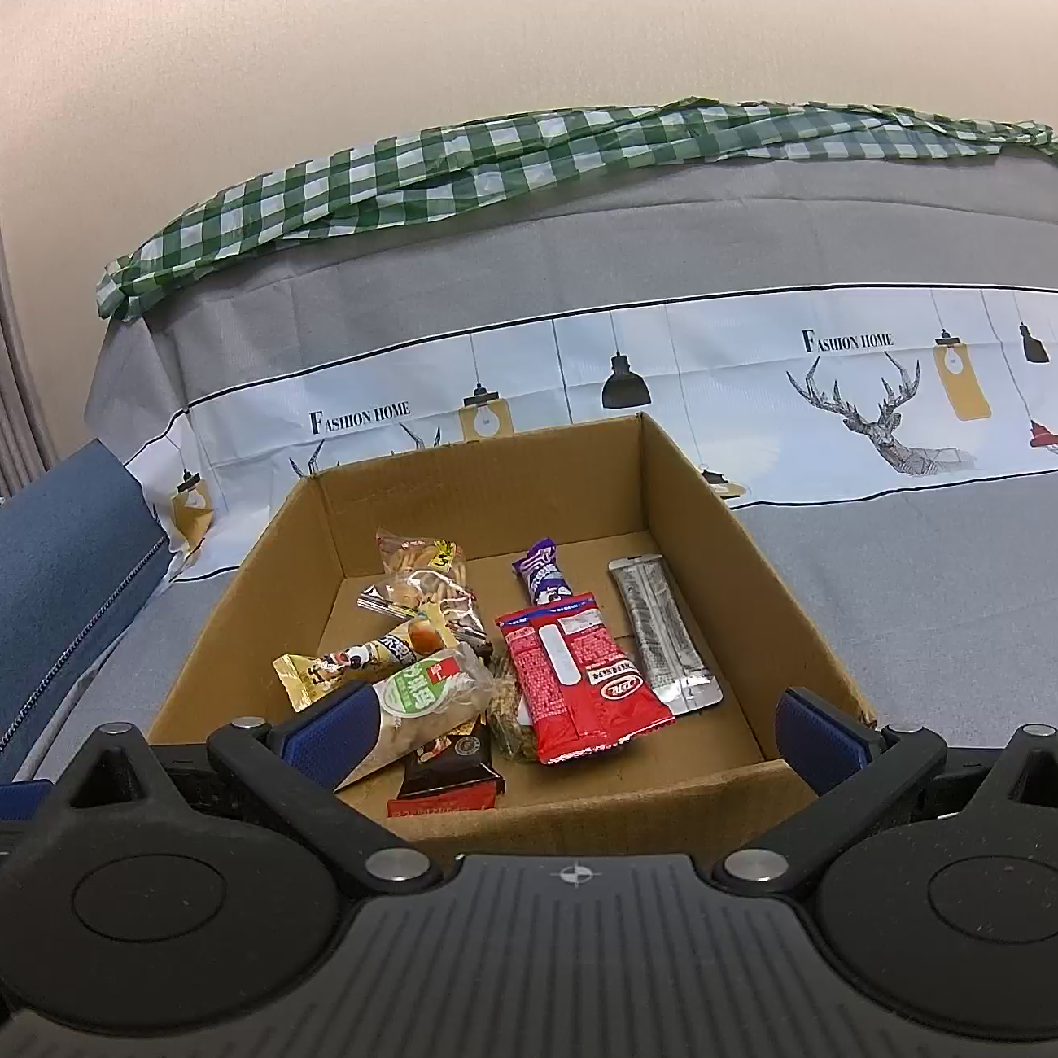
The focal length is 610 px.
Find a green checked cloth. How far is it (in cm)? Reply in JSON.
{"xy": [550, 155], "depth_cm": 62.4}
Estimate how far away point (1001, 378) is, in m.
0.655
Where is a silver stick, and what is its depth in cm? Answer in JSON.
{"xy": [660, 636], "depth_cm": 36.5}
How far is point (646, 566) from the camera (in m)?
0.433
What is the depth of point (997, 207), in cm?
65.4
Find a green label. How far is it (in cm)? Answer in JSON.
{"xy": [420, 699], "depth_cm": 29.7}
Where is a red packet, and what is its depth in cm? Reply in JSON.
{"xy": [583, 675], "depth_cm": 30.5}
